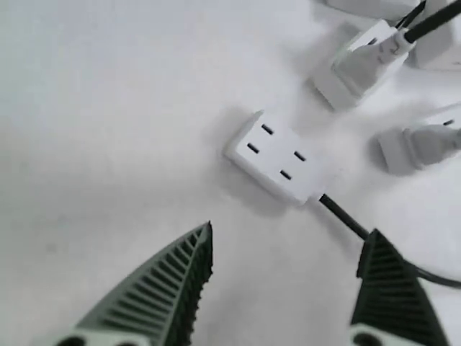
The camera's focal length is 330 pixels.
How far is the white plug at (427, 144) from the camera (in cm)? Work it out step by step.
Actual size ≈ 2.3 cm
Edges: (418, 121), (435, 164)
Size in the image = √((435 - 418)² + (164 - 121)²) = 46 px
Depth = focal length · actual size / size in the image = 330 · 2.3 / 46 = 16.5 cm
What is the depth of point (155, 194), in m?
0.151
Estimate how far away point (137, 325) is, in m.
0.081
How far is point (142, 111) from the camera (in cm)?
14.9
